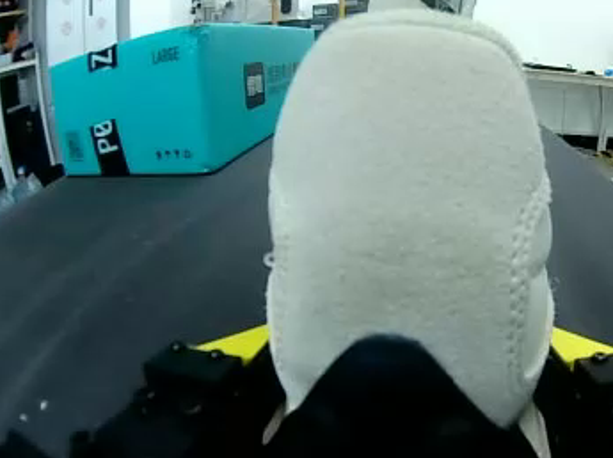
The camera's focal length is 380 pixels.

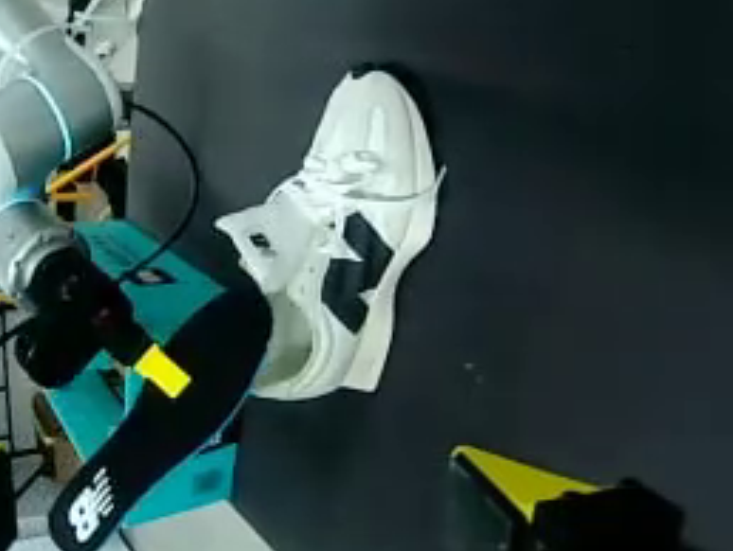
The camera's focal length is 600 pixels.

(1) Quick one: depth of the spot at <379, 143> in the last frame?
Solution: approx. 17.8 inches
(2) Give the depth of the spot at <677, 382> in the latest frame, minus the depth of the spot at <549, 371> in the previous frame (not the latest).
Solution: 11.1 inches
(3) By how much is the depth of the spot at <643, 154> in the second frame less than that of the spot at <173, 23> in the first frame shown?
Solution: 116.8 inches
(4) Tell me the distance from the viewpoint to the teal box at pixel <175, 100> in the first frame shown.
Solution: approx. 14.3 inches
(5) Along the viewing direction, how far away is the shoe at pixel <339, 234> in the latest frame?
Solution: approx. 18.2 inches
